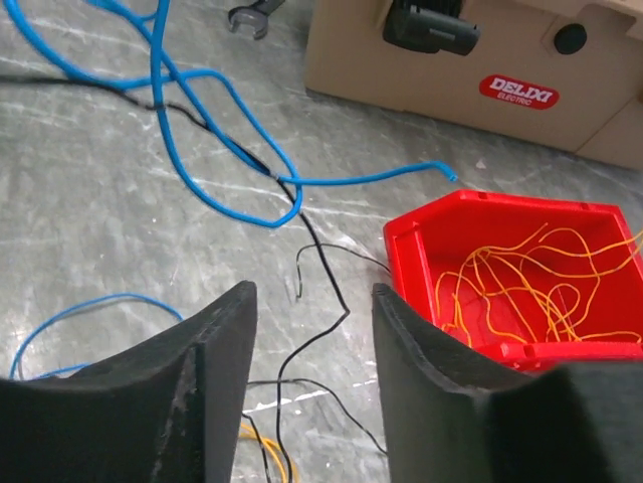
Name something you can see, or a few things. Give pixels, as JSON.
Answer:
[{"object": "black cable", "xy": [340, 296]}]

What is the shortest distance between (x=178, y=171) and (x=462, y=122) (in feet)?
0.933

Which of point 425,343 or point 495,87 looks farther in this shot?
point 495,87

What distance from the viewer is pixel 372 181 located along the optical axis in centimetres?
39.7

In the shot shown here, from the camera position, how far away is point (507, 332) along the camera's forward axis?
0.341 metres

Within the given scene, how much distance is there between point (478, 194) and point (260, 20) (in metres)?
0.315

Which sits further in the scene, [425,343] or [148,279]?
[148,279]

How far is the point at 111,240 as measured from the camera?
12.38 inches

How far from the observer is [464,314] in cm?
34.3

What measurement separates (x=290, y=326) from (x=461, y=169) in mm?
241

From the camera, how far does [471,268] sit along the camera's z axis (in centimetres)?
36.6

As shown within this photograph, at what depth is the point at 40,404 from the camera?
0.044 metres

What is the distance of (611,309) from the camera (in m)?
0.325

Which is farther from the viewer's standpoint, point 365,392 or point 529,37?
point 529,37

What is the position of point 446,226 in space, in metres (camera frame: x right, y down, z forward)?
(0.095, -0.011, 0.329)

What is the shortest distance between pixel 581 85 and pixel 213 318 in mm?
415

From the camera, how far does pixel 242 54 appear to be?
44.5 centimetres

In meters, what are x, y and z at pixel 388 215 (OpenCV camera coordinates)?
(0.059, -0.022, 0.382)
